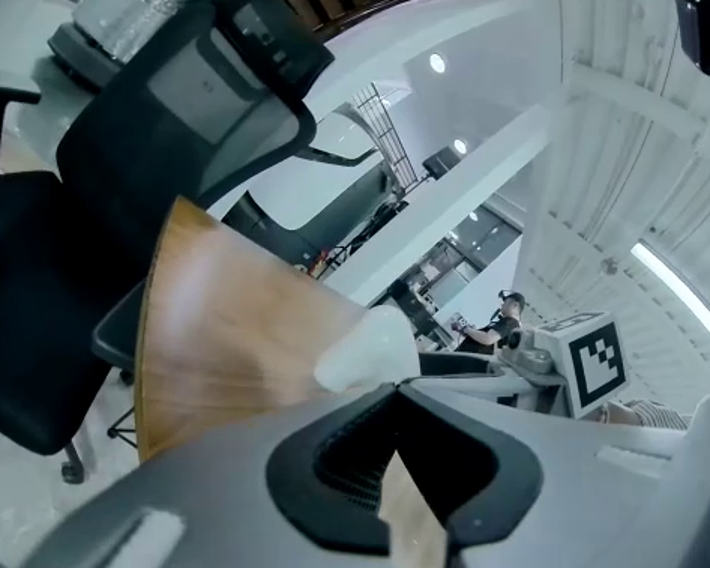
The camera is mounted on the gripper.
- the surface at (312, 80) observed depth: 16 in
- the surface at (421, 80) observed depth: 196 in
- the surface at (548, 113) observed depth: 42 in
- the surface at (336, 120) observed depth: 47 in
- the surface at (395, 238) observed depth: 53 in
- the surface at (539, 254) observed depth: 116 in
